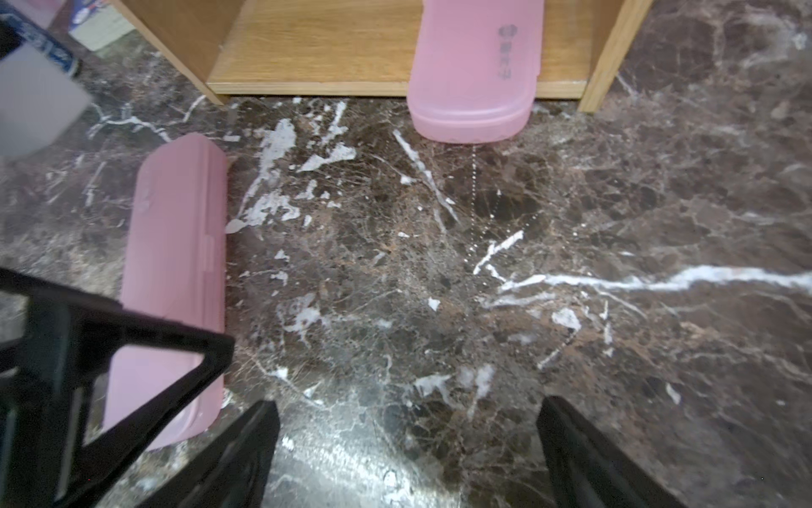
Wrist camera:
To grasp the pink case at pixel 478,55, the jaws have to slide right.
As shown by the wrist cam, the gripper reaches the pink case at pixel 478,55 in aim by moving up.
